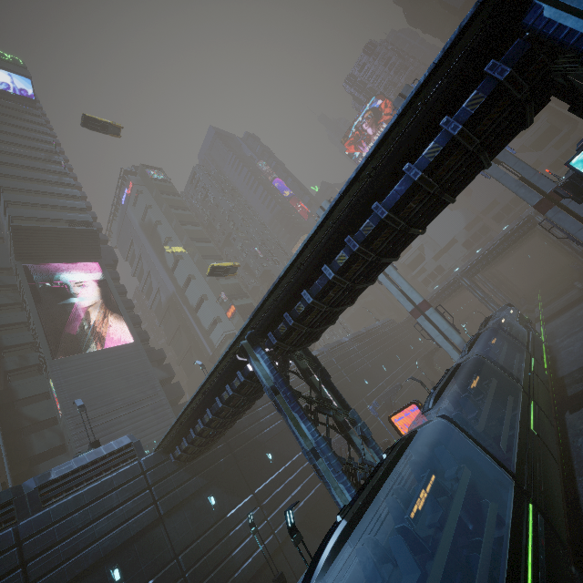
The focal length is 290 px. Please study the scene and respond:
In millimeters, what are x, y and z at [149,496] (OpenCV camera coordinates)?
(-8846, 12828, 18203)

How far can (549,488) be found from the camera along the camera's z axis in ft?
34.6

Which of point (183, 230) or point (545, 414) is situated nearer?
point (545, 414)

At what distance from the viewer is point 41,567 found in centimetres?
1416

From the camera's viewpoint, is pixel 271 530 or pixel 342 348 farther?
pixel 342 348

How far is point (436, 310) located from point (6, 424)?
43.3 m

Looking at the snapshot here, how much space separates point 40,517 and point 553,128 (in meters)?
109

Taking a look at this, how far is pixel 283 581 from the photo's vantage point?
15.1m

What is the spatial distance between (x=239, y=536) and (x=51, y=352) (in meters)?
47.3

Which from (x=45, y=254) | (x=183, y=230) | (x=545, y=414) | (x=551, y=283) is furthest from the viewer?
(x=551, y=283)

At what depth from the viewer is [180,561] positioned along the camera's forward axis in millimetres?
17000

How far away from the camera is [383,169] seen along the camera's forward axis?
8.55m

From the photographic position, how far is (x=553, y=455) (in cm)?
1277

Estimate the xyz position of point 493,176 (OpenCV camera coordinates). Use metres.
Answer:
(17.94, -10.25, 25.92)

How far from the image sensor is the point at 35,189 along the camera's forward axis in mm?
41062

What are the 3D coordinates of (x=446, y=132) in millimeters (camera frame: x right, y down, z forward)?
(4075, -4171, 7648)

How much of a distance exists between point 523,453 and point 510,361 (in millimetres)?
12782

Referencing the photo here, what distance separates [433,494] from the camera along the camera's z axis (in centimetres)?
796

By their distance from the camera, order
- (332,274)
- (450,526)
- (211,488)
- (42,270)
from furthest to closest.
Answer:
(42,270) → (211,488) → (332,274) → (450,526)

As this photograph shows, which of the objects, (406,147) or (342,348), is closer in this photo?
(406,147)

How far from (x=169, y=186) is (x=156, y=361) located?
5595 cm

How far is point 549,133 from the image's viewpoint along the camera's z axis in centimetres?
7194

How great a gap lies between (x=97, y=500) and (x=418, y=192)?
75.2 feet
